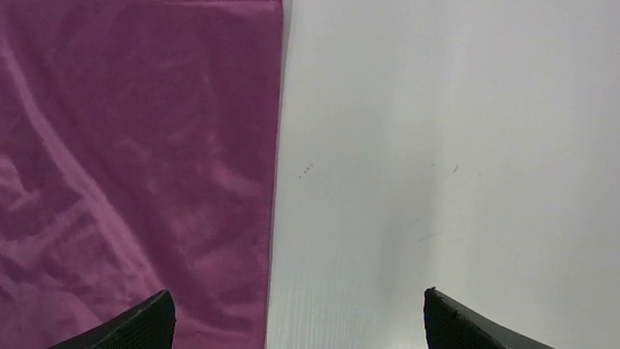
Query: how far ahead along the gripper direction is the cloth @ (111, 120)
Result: Around 20.9 cm
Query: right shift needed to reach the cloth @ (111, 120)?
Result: No
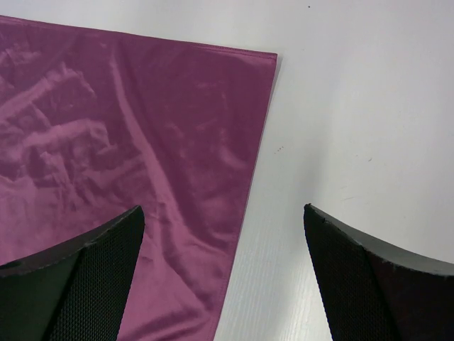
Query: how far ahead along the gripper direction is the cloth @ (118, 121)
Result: Around 22.1 cm
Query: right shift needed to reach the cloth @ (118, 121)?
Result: No
